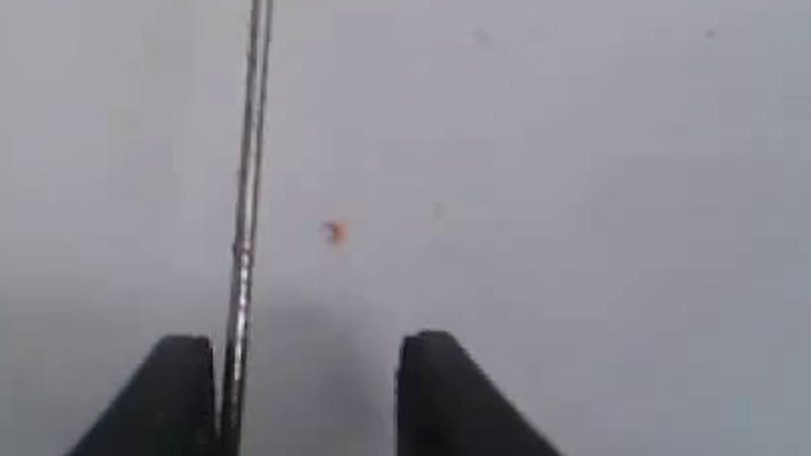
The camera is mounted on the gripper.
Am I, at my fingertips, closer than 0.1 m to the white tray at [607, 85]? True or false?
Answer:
True
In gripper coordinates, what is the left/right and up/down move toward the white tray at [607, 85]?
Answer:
Right by 0.039 m, up by 0.034 m
